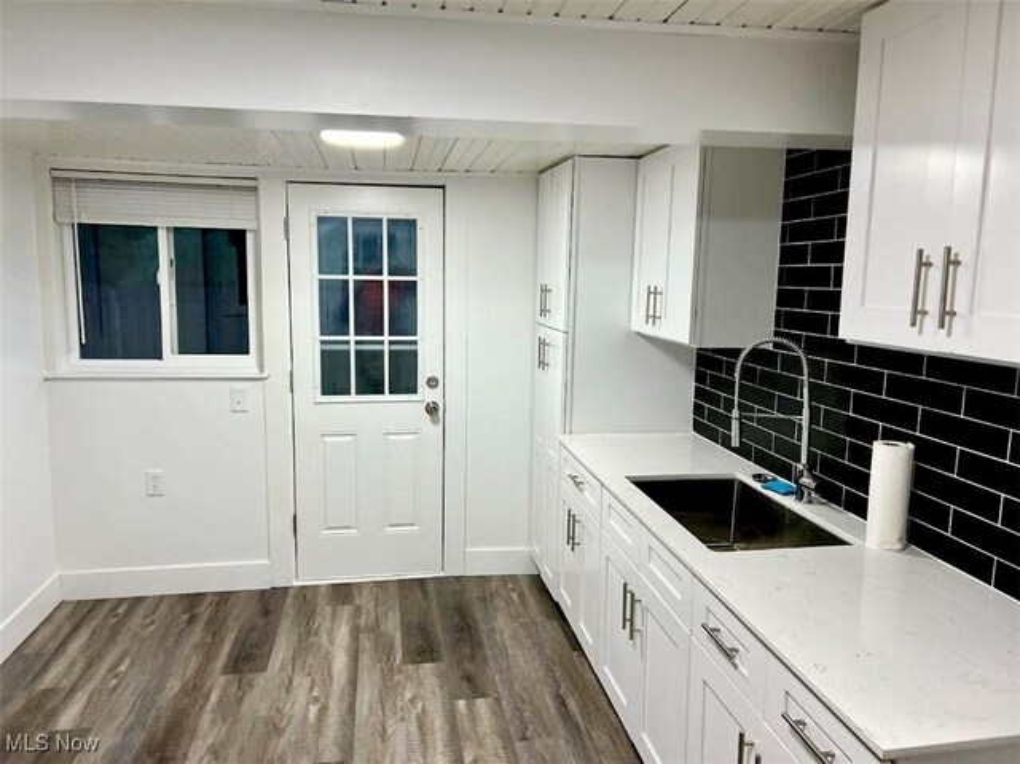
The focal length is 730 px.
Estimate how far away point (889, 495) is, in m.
1.92
